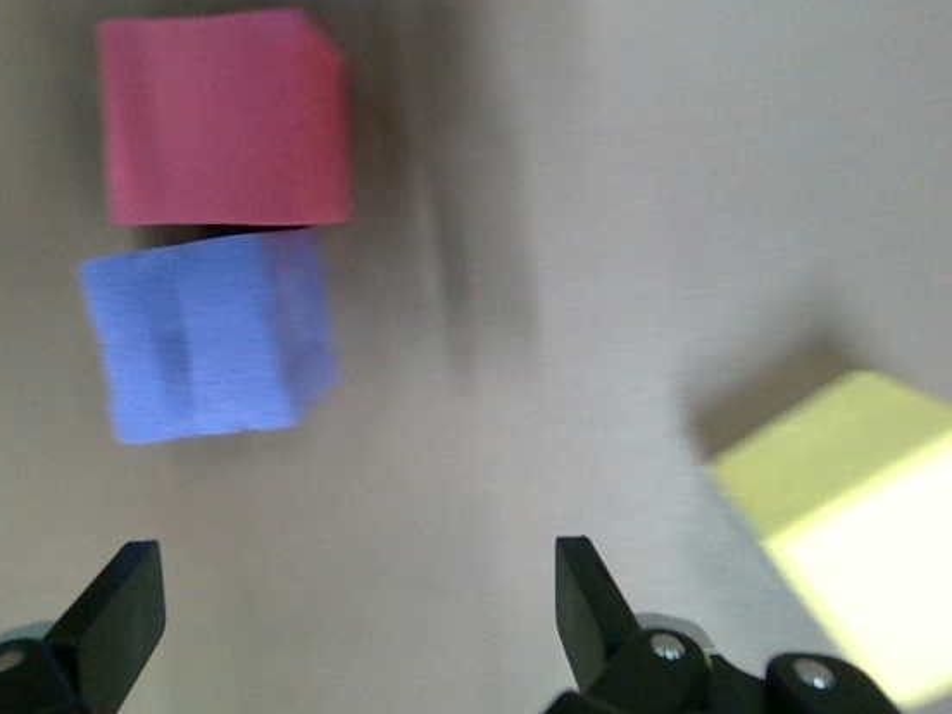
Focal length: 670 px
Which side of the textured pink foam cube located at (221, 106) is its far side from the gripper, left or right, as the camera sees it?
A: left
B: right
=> A
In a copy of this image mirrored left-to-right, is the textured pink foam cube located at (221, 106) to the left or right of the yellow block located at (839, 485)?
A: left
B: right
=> B
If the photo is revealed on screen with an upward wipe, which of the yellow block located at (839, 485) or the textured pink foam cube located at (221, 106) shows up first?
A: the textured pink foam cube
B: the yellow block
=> B
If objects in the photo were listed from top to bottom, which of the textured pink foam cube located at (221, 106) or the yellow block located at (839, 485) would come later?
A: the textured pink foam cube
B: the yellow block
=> B
